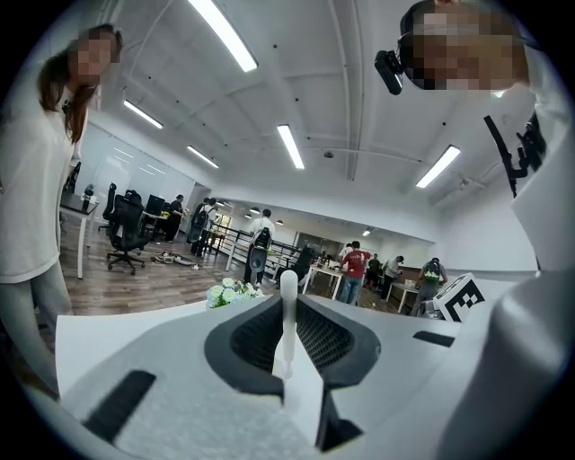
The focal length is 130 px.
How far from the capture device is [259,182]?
474.4cm

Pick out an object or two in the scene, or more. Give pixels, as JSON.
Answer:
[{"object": "white toothbrush", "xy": [287, 314]}]

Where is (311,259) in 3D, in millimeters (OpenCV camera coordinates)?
(556, 744, 3267)

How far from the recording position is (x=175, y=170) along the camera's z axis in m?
3.666

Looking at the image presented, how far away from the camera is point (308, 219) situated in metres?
5.251

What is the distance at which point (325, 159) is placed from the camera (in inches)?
139.35

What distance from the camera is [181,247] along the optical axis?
3.612 meters

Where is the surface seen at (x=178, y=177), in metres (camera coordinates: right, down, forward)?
(-3.898, -1.829, 3.844)

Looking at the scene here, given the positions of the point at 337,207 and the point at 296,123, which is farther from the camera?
the point at 337,207

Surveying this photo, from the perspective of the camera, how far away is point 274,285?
315.4cm

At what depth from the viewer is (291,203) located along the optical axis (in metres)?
4.188

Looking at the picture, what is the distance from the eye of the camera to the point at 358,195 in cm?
358.0

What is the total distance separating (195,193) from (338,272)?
230.14 inches

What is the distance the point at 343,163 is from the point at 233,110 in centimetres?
323.7

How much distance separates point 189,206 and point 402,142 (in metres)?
6.934

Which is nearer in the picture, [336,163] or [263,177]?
[336,163]

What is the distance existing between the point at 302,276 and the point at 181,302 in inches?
101.26

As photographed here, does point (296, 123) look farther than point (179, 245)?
No
